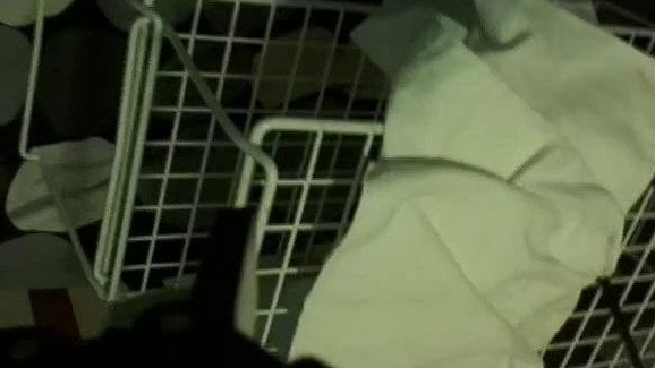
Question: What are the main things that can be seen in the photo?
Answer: Pale fabric, white wire racks or baskets, dark gripper

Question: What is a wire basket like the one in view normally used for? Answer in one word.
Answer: Storage

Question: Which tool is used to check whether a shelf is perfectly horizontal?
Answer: A spirit level

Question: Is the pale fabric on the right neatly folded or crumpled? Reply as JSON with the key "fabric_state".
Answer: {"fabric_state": "crumpled"}

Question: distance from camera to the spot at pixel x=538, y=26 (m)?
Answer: approx. 0.440 metres

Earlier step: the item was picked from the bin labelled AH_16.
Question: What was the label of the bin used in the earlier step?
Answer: AH_16

